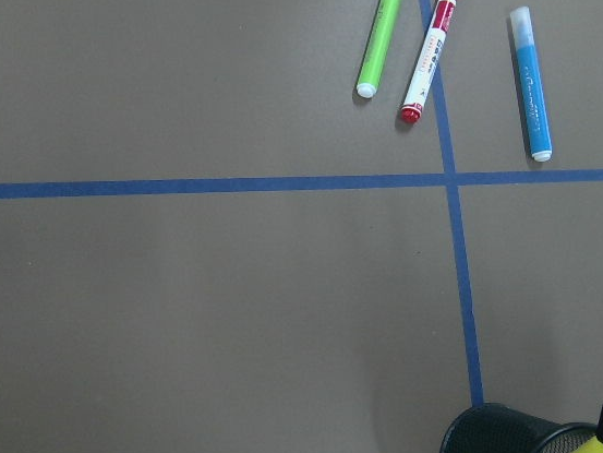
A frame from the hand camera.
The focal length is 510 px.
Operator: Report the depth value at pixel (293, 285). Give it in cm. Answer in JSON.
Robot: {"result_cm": 36.1}
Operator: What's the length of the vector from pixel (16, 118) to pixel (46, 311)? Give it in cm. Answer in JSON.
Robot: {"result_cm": 13.2}
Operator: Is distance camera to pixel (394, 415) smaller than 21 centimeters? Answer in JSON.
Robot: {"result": false}
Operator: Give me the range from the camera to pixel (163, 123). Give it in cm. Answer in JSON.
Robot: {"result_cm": 36.5}
